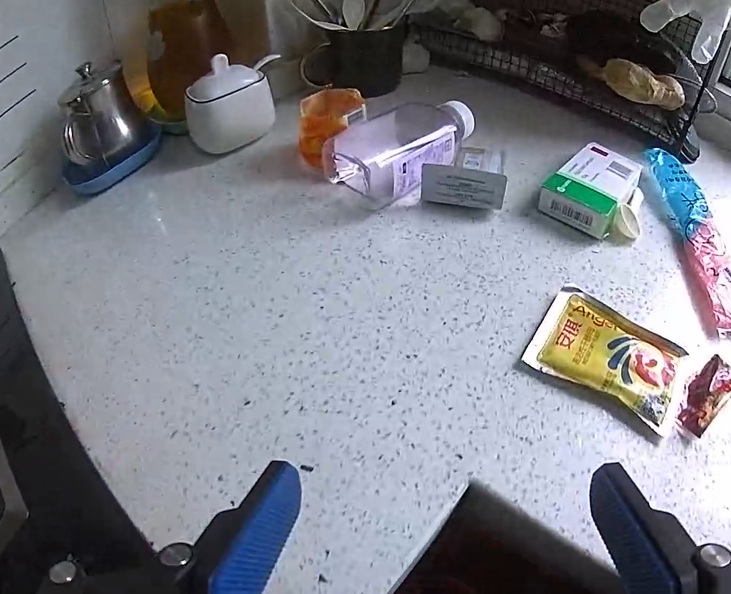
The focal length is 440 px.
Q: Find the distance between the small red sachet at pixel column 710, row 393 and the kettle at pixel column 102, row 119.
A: 59.7 centimetres
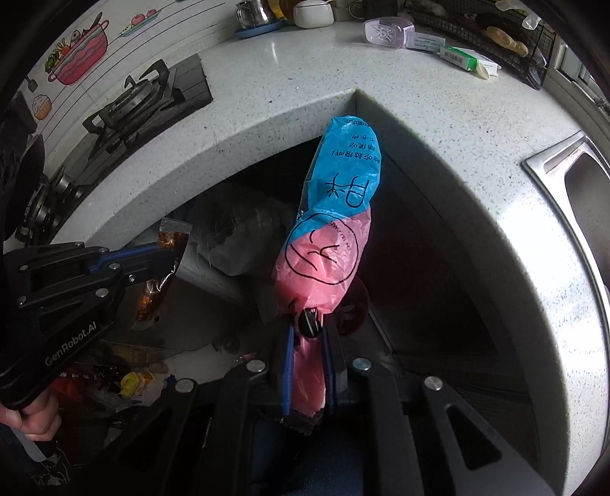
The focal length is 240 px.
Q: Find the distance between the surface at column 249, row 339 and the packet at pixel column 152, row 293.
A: 85.6 centimetres
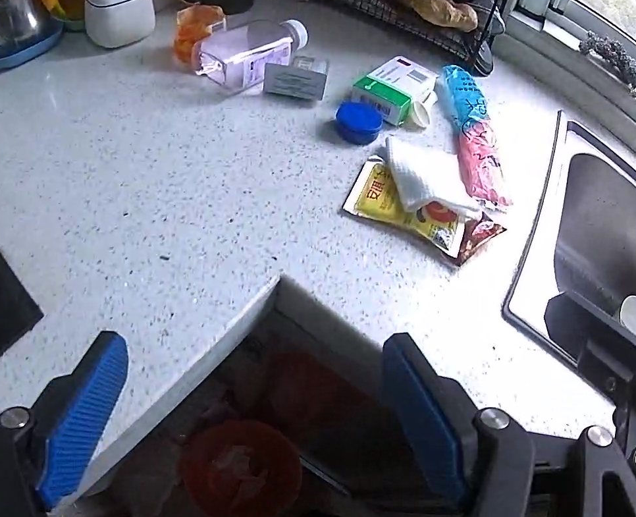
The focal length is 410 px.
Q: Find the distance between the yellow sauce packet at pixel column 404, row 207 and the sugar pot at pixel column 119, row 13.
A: 39.9 centimetres
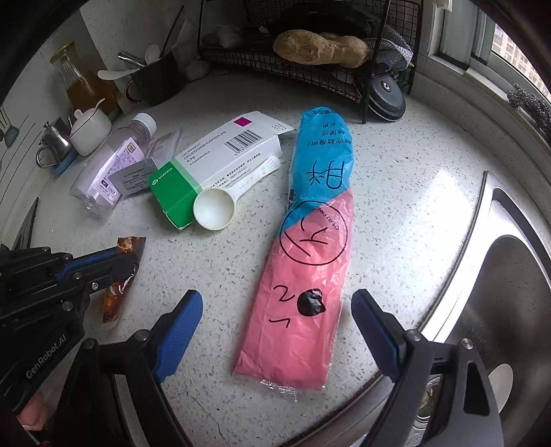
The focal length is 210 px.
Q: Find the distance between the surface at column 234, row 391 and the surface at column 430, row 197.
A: 21.3 centimetres
